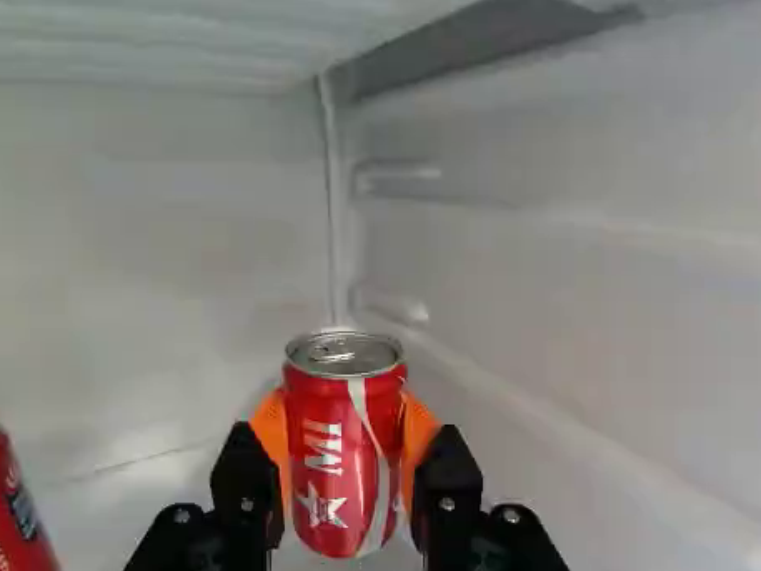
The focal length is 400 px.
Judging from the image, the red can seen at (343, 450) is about 3 in long.
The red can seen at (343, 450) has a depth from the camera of 5 in.
